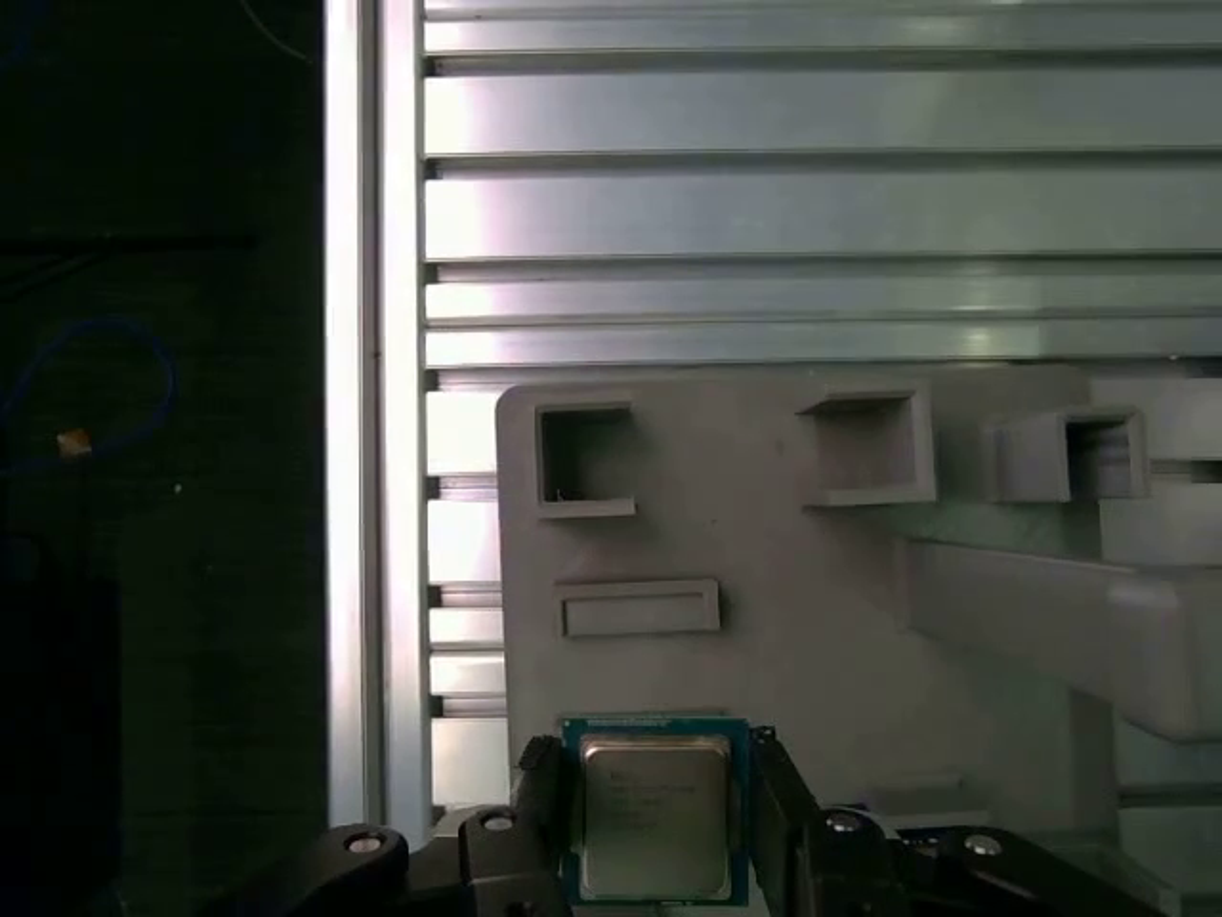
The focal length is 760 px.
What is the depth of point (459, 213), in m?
0.282
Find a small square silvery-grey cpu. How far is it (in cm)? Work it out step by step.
Position in the image: (655, 791)
Edges: (586, 816), (731, 819)
Size in the image = √((731 - 586)² + (819 - 816)²) = 145 px
Physical size ≈ 2.8 cm
Depth = focal length · physical size / size in the image = 760 · 2.8 / 145 = 14.7 cm
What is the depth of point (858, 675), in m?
0.270
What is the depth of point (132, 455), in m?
1.123
